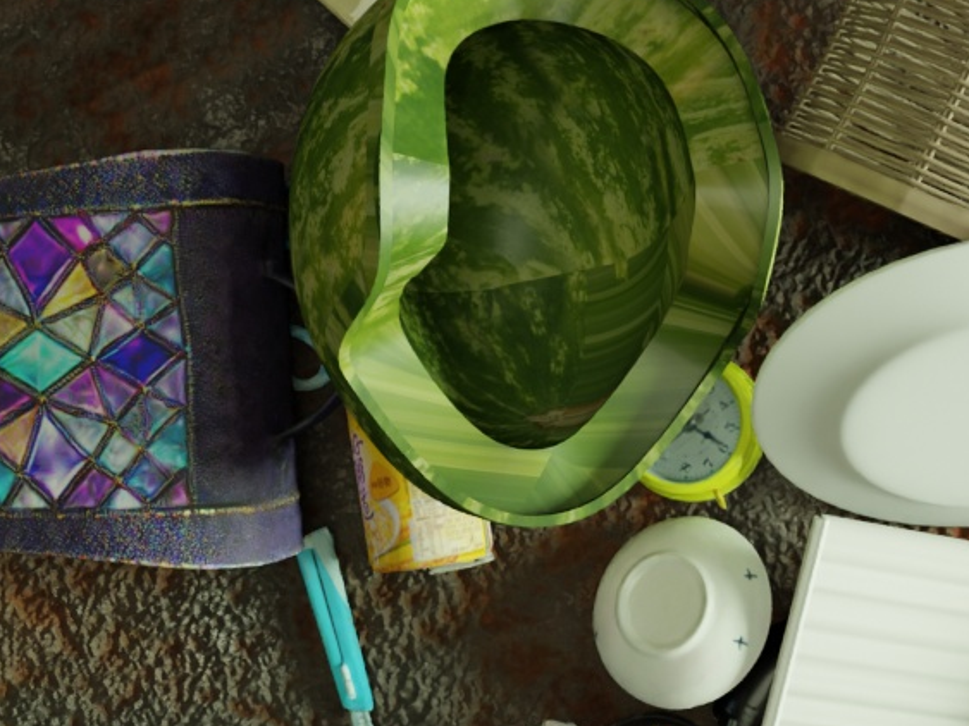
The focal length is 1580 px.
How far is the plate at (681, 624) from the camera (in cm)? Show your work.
Opposite edges: (679, 517), (679, 711)
True span ≈ 10.3 cm
Span in pixels = 711 - 517 = 194 px
Distance = focal length * true span / span in pixels = 1580 * 10.3 / 194 = 83.9 cm
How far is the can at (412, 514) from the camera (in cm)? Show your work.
Opposite edges: (351, 417), (489, 562)
True span ≈ 10.7 cm
Span in pixels = sqrt((489 - 351)^2 + (562 - 417)^2) = 200 px
Distance = focal length * true span / span in pixels = 1580 * 10.7 / 200 = 84.5 cm
